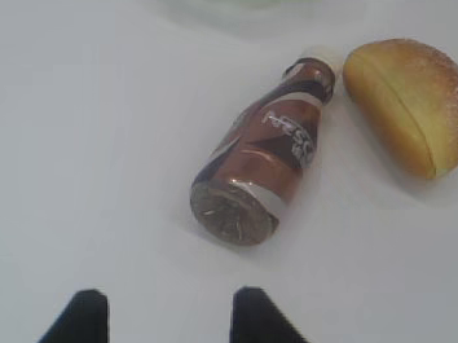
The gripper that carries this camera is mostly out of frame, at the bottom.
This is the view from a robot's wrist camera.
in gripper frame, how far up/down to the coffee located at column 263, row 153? 56 mm down
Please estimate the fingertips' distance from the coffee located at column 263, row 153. 272 mm
